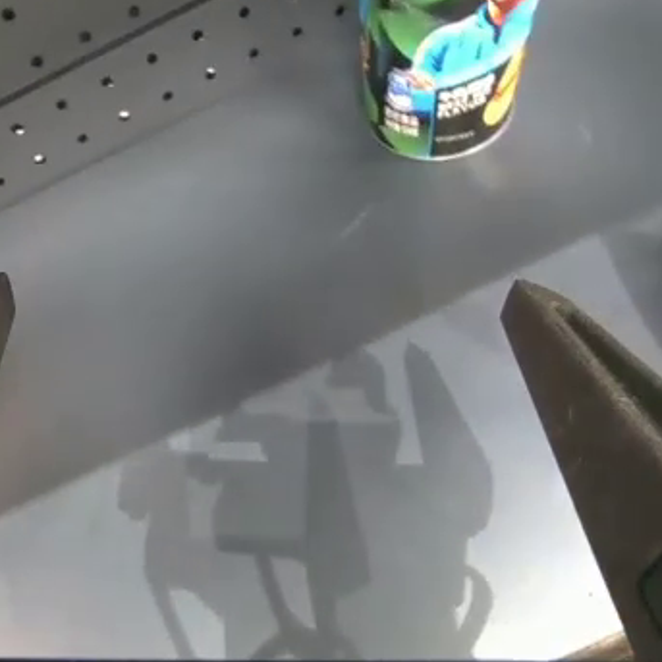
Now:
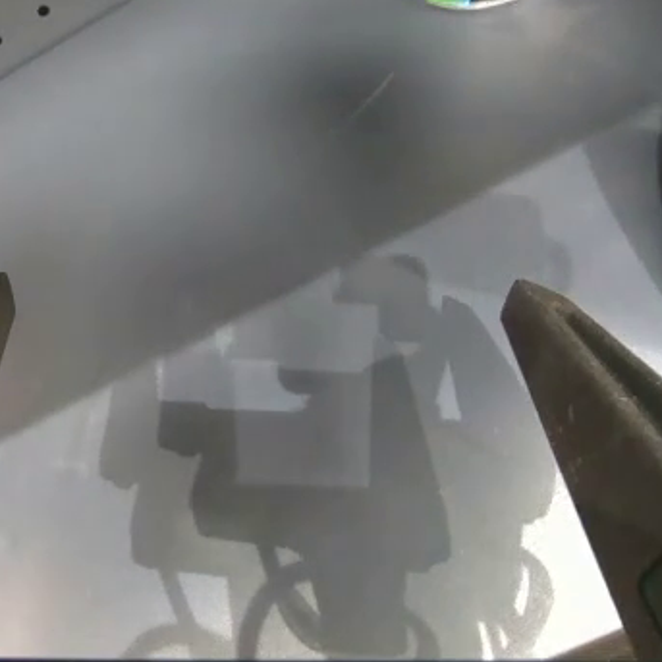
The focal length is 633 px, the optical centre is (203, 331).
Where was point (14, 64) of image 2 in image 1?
[54, 178]
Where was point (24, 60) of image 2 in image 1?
[63, 176]
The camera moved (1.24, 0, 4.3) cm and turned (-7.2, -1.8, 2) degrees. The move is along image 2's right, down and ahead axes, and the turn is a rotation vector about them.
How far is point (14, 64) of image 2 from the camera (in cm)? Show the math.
Same point in image 1: (54, 178)
Lens distortion: small
Without the rotation = (54, 178) rotated by (7.2, 1.8, -2) degrees = (63, 97)
Shift in x = 63 - 14 = 49 px
Pixels from centre = 63 - 203 = -140 px
Depth = (focal length · move right - pixels from centre · move ahead) / shift = (633 · 1.24 - (-140) · 4.3) / 49 = (784.92 - (-602)) / 49 = 1386.92 / 49 = 28.3 cm
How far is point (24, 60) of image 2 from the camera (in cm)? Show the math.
Same point in image 1: (63, 176)
Lens distortion: small
Without the rotation = (63, 176) rotated by (7.2, 1.8, -2) degrees = (72, 95)
Shift in x = 72 - 24 = 48 px
Pixels from centre = 72 - 203 = -131 px
Depth = (focal length · move right - pixels from centre · move ahead) / shift = (633 · 1.24 - (-131) · 4.3) / 48 = (784.92 - (-563.3)) / 48 = 1348.22 / 48 = 28.1 cm
